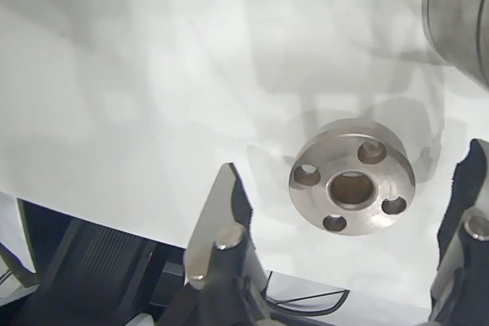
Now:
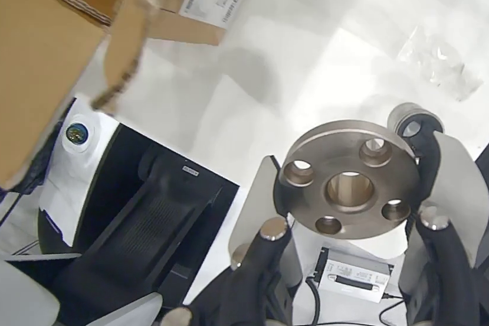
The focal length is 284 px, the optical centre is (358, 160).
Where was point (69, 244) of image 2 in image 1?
[32, 270]
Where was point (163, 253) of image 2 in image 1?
[135, 270]
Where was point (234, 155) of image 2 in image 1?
[62, 175]
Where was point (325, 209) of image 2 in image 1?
moved
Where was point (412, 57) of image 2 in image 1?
out of view
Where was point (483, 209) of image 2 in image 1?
moved
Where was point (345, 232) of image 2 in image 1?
moved
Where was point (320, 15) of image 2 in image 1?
out of view
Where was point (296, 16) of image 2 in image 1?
out of view
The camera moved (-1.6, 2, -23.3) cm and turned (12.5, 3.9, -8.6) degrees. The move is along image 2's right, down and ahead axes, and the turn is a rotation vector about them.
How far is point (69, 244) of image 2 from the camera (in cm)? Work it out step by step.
In image 1: (32, 270)
Lens distortion: too large to triangulate
Estimated depth: about 65.9 cm
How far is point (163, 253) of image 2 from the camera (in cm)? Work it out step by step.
In image 1: (135, 270)
Lens distortion: too large to triangulate
Estimated depth: about 66.9 cm
